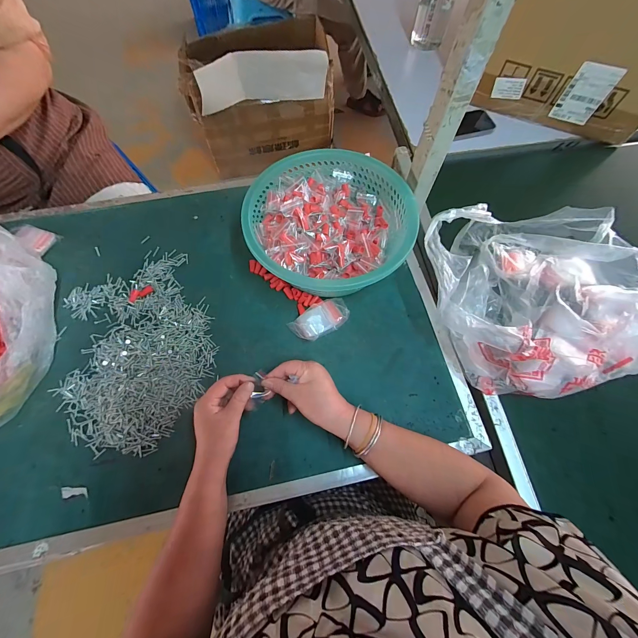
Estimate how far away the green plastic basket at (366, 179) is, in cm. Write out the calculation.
Endpoints: (240, 220), (419, 220)
Actual span ≈ 31.4 cm
Apparent span = 419 − 240 = 179 px
Focal length ≈ 290 px
Depth = focal length × actual span ÷ apparent span = 290 × 31.4 ÷ 179 = 50.9 cm
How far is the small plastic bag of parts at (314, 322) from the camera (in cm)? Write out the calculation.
Endpoints: (293, 333), (345, 306)
Actual span ≈ 9.7 cm
Apparent span = √((345 − 293)² + (333 − 306)²) = 59 px
Depth = focal length × actual span ÷ apparent span = 290 × 9.7 ÷ 59 = 47.7 cm
